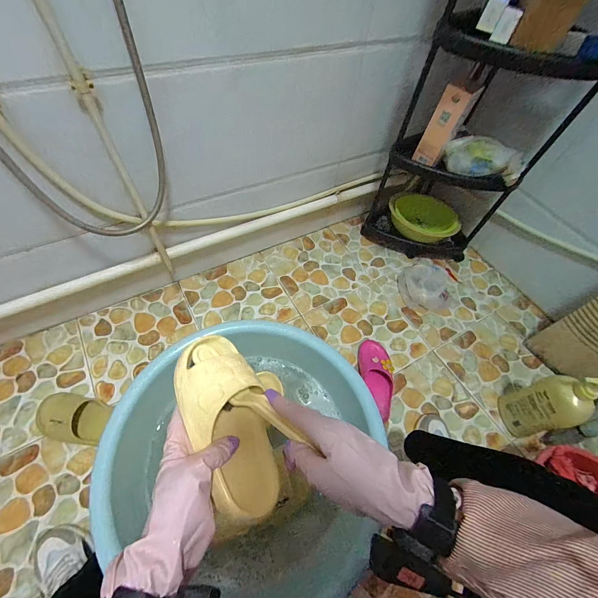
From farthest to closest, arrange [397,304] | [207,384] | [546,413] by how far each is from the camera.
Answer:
[397,304] → [546,413] → [207,384]

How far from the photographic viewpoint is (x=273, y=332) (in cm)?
58.9

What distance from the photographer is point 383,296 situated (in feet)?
3.330

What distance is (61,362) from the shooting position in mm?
828

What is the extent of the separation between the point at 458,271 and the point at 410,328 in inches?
12.66

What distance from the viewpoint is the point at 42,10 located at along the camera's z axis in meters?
0.409

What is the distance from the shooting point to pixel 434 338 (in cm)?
93.2

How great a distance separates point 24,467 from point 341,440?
0.822 m

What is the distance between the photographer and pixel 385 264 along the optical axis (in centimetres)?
110.2

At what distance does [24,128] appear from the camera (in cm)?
49.4

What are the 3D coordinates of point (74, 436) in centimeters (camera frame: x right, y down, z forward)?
(-53.8, 33.0, 71.6)

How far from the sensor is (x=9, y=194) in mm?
594

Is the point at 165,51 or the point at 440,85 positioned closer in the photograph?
the point at 165,51

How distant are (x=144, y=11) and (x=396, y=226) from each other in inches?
33.79

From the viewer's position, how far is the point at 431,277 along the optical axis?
0.960m

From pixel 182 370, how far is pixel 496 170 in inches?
33.48

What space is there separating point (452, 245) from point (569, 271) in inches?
13.89

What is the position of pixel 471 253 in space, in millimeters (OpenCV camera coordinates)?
(648, -171, 1124)

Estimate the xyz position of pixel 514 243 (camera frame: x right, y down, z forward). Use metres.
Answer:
(0.693, -0.177, 0.958)

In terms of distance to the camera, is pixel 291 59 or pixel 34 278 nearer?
pixel 291 59

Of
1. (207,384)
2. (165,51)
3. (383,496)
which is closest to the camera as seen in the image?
(383,496)

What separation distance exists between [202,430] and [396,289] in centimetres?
84.0

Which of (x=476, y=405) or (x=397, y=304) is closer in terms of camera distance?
(x=476, y=405)
